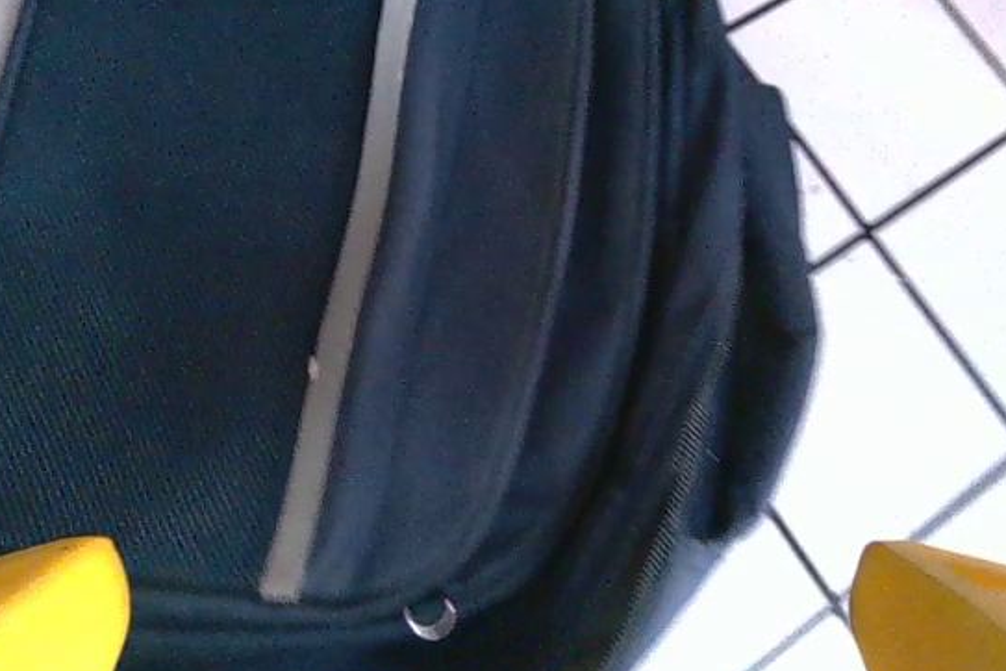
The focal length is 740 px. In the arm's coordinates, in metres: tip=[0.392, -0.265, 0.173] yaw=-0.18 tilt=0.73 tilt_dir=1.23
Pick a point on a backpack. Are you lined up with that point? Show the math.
Backpack: pixel (345, 260)
Where the gripper would land if it went straight down: (429, 543)
Gap right in the image ~ -0.025 m
Gap up in the image ~ 0.074 m
Image right, in the arm's axes = (cos(yaw), sin(yaw)) = (cos(-0.18), sin(-0.18)) = (0.984, -0.179)
Image up, in the arm's axes = (-sin(yaw), cos(yaw)) = (0.179, 0.984)
Move = gap right * image right + gap up * image up = -0.025 * (0.984, -0.179) + 0.074 * (0.179, 0.984) = (-0.011, 0.077) m
Goal = tip + move = (0.392, -0.265) + (-0.011, 0.077) = (0.381, -0.188) m
Distance to move = sqrt((-0.011)**2 + 0.077**2) = 0.078 m
Lined up (within 0.02 m)? 0.078 >= 0.02, so no
